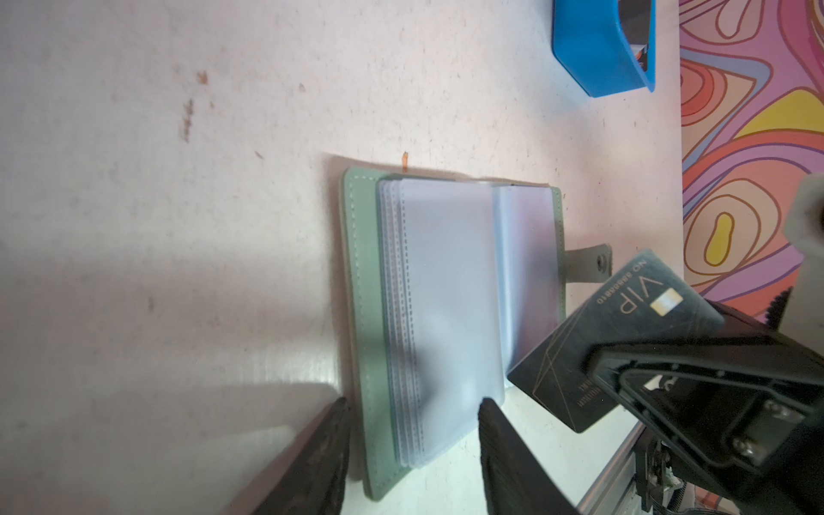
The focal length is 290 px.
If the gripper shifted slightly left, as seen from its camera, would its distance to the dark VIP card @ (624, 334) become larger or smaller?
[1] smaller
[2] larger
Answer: [2]
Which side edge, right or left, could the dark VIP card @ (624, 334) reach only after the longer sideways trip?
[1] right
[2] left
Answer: [2]
